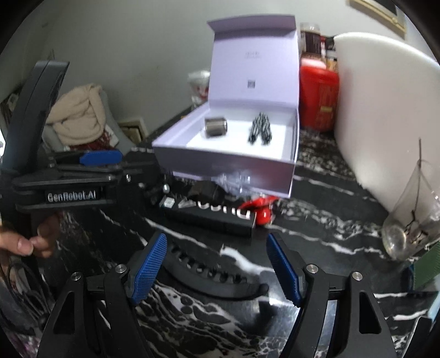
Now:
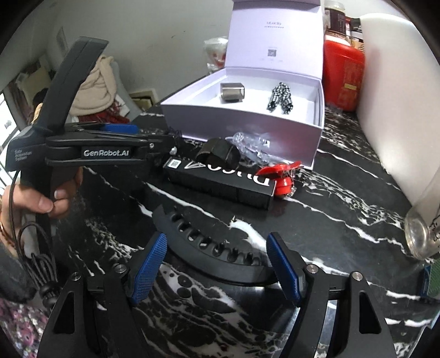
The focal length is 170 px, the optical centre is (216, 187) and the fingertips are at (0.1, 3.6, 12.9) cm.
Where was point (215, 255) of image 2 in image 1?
[210, 277]
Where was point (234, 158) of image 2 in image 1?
[220, 194]
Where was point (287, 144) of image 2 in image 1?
[266, 178]
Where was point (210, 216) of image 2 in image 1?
[203, 246]
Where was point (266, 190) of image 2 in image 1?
[247, 222]
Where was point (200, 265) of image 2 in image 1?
[197, 286]
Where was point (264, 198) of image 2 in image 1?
[247, 229]
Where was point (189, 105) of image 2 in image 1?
[177, 148]
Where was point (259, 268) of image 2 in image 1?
[246, 285]
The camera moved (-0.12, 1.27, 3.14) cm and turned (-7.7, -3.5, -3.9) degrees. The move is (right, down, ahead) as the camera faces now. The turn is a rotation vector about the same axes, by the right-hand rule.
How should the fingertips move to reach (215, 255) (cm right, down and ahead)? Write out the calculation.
In image 1: (210, 277)
Lens distortion: too large to triangulate
Depth by eye ≈ 12.5 cm
Right of the camera ≈ -0.1 cm
Down from the camera ≈ 5.2 cm
From the fingertips = (right, down, depth) - fingertips = (-0.1, 5.2, 12.5) - (0.1, 3.6, 12.9) = (-0.2, 1.6, -0.4) cm
Between the fingers? maybe
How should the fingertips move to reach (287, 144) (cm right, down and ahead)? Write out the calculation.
In image 1: (266, 178)
Lens distortion: too large to triangulate
Depth by eye ≈ 17.6 cm
Right of the camera ≈ 8.0 cm
Down from the camera ≈ -4.8 cm
From the fingertips = (right, down, depth) - fingertips = (8.0, -4.8, 17.6) - (0.1, 3.6, 12.9) = (7.9, -8.4, 4.7) cm
Between the fingers? no
